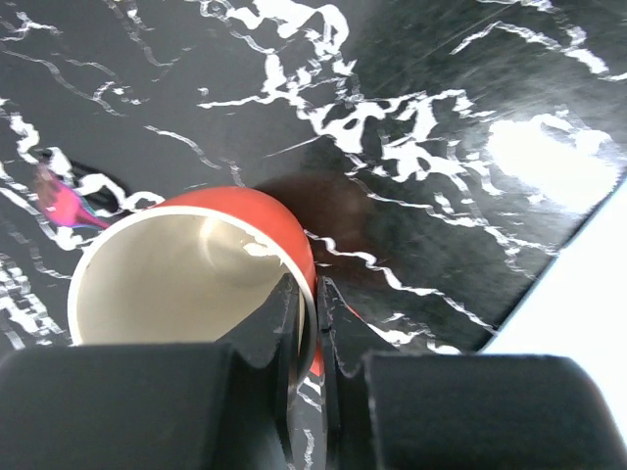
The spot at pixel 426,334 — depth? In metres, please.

0.214

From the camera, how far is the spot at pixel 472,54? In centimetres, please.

17.9

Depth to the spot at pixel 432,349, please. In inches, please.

8.5

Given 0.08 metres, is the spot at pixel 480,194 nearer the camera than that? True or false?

false

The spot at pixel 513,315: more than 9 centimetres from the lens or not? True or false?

true

